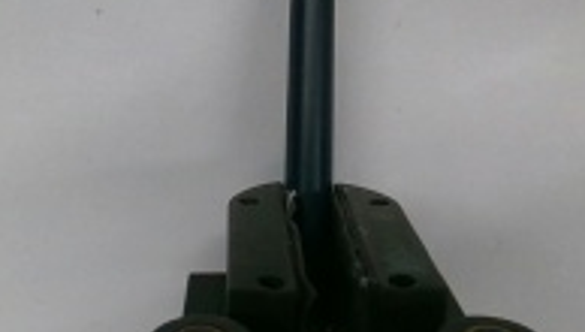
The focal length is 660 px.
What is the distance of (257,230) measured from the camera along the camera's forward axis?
0.089 meters

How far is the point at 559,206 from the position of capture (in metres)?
0.123

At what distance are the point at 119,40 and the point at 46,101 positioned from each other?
17mm

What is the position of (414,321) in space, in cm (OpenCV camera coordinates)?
(1.4, 1.8, 7.4)

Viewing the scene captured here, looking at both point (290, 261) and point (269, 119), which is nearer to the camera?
point (290, 261)

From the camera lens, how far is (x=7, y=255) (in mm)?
117

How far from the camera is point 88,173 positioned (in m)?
0.117

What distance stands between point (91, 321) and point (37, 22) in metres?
0.054

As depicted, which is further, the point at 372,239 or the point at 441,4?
the point at 441,4

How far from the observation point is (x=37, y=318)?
0.387 feet

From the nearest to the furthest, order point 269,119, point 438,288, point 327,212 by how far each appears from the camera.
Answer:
point 438,288 < point 327,212 < point 269,119

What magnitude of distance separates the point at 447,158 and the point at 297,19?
4.0 cm

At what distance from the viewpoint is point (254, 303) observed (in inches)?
2.91

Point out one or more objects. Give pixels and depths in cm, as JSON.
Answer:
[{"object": "slim dark pencil", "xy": [309, 64], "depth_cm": 9.8}]

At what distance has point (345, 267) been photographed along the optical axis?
0.086 m

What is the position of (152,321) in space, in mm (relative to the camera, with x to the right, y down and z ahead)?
(-26, 29, 120)

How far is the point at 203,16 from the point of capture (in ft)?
0.382

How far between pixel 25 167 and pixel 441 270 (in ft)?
0.257
